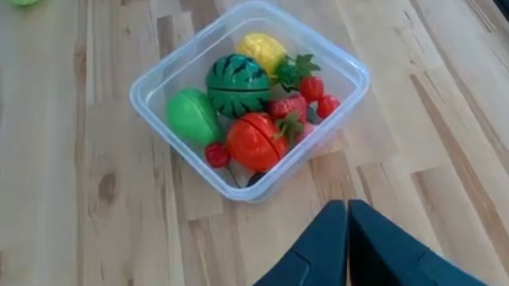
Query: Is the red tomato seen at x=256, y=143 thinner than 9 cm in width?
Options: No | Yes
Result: Yes
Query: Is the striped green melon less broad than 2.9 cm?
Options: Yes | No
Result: No
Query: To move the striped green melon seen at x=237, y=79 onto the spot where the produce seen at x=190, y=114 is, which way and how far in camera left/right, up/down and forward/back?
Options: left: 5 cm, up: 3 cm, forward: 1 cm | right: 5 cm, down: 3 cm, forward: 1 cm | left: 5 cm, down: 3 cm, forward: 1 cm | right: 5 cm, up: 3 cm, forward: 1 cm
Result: left: 5 cm, down: 3 cm, forward: 1 cm
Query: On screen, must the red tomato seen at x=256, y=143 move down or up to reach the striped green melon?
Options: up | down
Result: up
